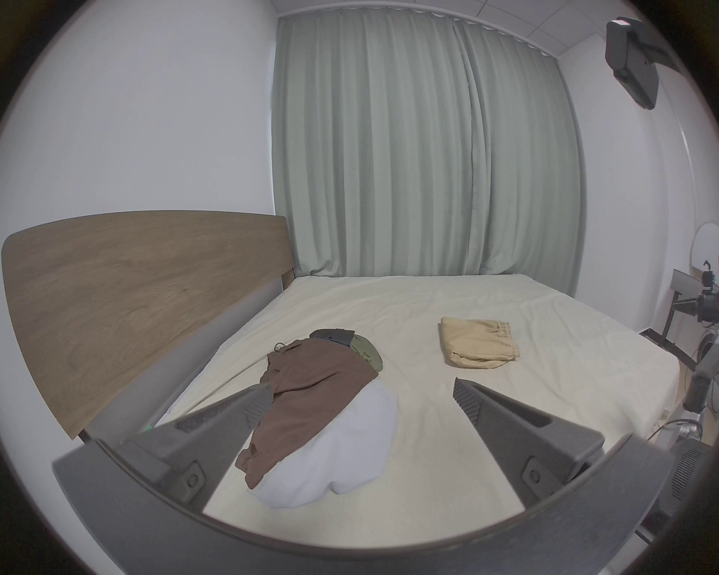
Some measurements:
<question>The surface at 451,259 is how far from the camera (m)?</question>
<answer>Estimated at 1.46m.</answer>
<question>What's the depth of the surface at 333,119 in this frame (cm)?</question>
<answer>It's about 112cm away.</answer>
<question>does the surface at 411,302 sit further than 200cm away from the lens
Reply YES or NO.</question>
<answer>NO</answer>
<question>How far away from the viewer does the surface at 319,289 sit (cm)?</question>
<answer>119cm.</answer>
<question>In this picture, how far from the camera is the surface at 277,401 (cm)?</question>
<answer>I'd estimate 35cm.</answer>
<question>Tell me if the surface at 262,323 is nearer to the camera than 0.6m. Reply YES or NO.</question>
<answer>NO</answer>
